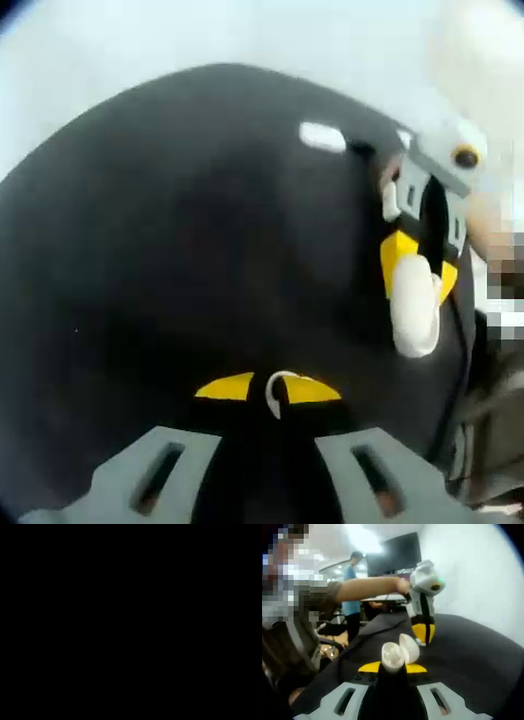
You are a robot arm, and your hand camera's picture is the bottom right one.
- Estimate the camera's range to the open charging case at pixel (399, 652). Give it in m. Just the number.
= 0.117
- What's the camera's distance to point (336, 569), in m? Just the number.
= 2.401
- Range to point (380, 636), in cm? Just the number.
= 25.2
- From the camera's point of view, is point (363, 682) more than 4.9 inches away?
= No.
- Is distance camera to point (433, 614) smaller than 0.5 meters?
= Yes.
